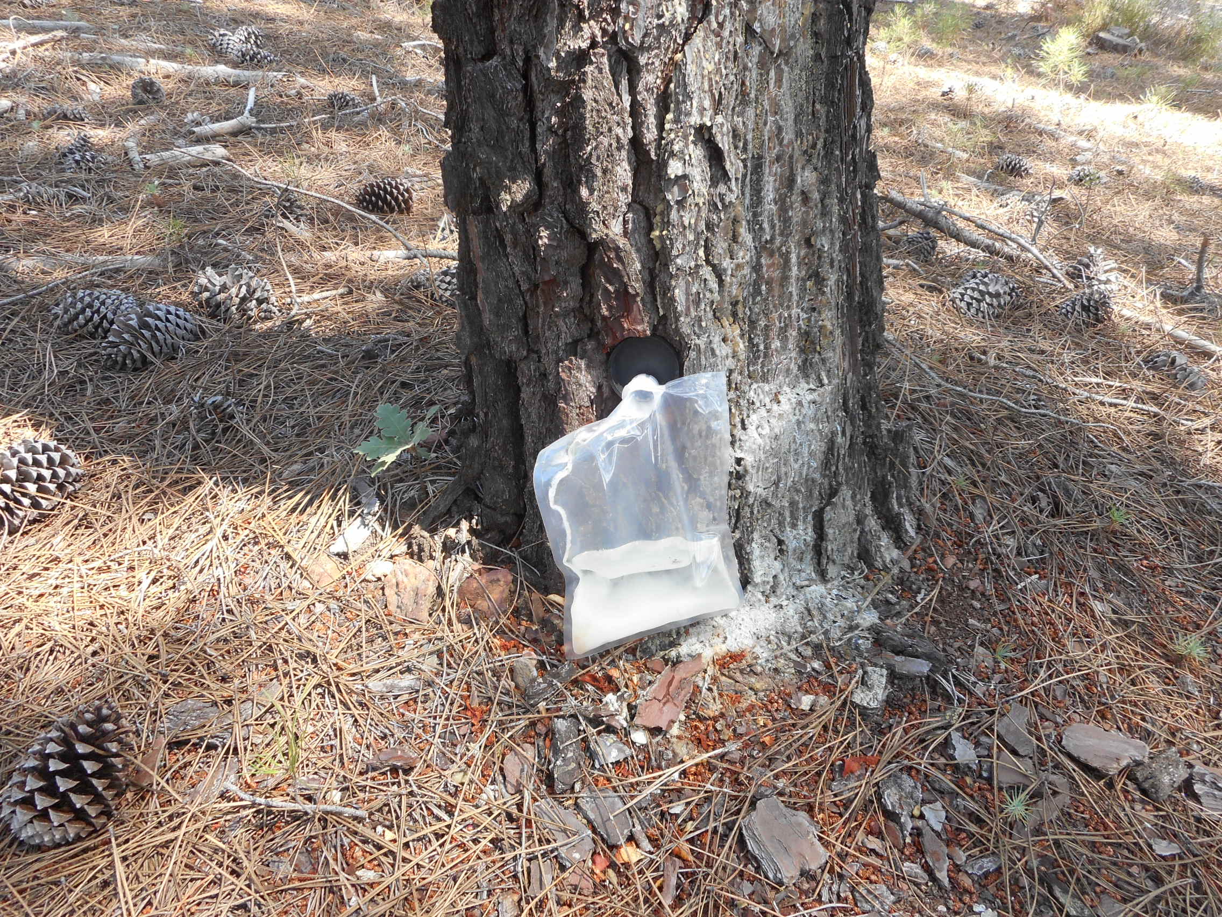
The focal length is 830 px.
<question>Is the pine cone at [148, 336] set back farther from the camera than the fallen branch at [326, 198]?</question>
<answer>Nope</answer>
<question>How far is the reddish bark chip at [668, 695] from me, looking through this camera? Give it in inches. Digits only.</question>
<answer>28.4</answer>
<question>Range to the spot at pixel [693, 706]? Give it in inches. Digits only.</question>
<answer>28.4</answer>
